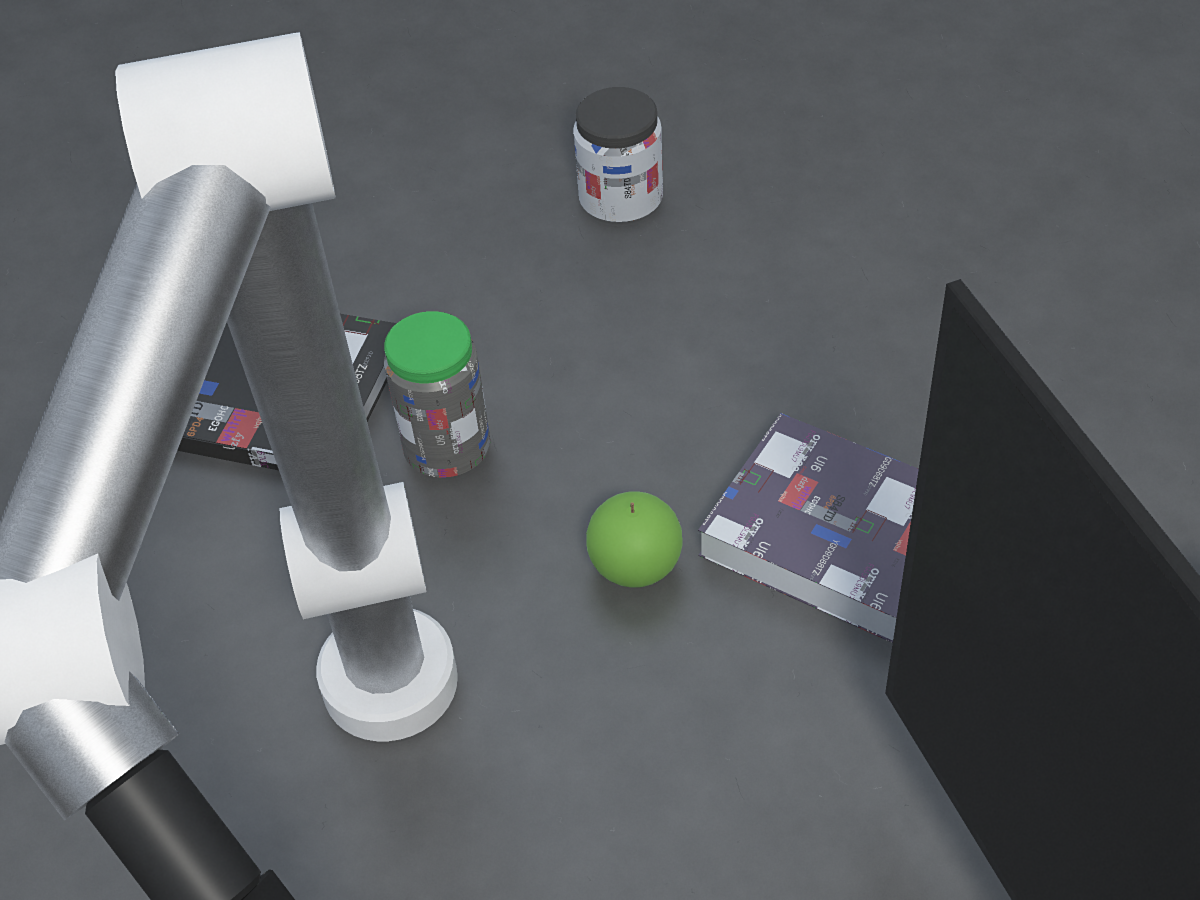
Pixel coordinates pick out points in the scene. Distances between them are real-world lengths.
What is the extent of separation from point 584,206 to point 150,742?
0.95 meters

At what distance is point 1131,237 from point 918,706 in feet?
2.16

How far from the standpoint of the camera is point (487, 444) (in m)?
1.38

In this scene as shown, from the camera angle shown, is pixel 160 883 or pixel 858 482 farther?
pixel 858 482

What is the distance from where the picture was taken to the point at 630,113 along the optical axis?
4.936 ft

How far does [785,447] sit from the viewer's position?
1.33 metres

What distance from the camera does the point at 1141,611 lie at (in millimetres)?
731

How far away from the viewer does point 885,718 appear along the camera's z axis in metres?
1.20

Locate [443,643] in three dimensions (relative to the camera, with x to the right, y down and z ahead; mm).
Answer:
(-116, 143, 1223)

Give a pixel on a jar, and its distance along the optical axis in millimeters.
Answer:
(618, 154), 1497 millimeters

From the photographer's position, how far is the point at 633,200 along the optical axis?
5.050ft

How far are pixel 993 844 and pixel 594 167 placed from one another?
75.8 centimetres

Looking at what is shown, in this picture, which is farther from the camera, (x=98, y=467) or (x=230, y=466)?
(x=230, y=466)

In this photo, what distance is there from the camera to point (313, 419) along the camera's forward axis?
92.5 centimetres

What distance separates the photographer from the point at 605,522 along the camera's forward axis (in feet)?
4.11

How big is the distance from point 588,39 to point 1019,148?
468mm

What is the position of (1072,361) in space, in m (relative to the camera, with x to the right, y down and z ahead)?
(0.406, -0.076, 1.420)

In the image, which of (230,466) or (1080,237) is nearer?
(230,466)
